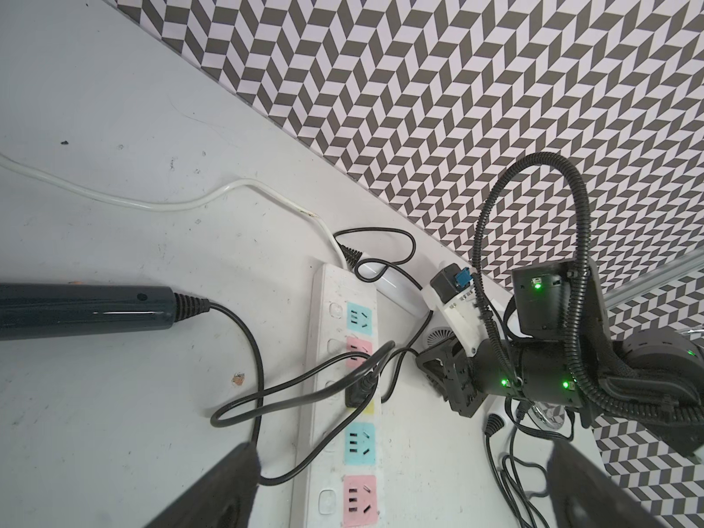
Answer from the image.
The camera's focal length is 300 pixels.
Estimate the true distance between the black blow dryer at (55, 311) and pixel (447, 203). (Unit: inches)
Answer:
22.3 inches.
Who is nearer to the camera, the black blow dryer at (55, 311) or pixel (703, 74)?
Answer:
The black blow dryer at (55, 311).
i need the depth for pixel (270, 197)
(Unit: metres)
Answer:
0.430 metres.
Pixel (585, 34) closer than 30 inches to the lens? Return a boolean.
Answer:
True
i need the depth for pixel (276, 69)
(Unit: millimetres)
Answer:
475 millimetres.
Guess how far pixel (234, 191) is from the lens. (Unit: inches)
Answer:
15.8 inches.
